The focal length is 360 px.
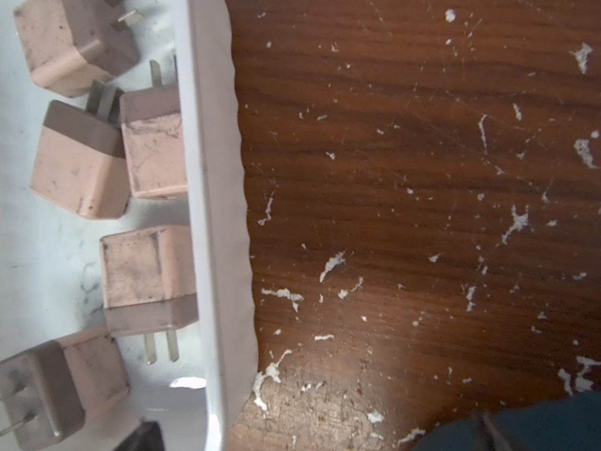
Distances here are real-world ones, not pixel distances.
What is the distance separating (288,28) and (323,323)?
0.454 ft

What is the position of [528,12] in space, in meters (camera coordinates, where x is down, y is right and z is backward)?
(-0.087, 0.099, -0.162)

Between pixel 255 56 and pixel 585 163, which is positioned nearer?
pixel 585 163

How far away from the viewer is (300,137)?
0.599 feet

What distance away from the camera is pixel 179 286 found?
0.17 meters

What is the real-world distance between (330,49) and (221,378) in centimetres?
14.7

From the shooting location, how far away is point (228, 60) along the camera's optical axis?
0.17m

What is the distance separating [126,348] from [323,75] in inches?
6.78

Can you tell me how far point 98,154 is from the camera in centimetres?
17.1

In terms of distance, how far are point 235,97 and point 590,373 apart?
198mm

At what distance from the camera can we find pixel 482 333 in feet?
0.54

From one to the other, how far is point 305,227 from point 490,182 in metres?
0.09

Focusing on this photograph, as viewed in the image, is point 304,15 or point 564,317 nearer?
point 564,317

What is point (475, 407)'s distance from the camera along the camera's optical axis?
0.17 meters

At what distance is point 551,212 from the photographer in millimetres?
160

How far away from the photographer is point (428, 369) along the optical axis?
0.17 m

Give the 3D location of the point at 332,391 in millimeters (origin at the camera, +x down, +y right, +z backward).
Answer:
(78, 16, -179)

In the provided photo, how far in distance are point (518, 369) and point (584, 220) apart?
6.7 cm

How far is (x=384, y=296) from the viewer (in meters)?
0.17

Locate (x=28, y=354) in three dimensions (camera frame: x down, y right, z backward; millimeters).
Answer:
(53, -121, -158)
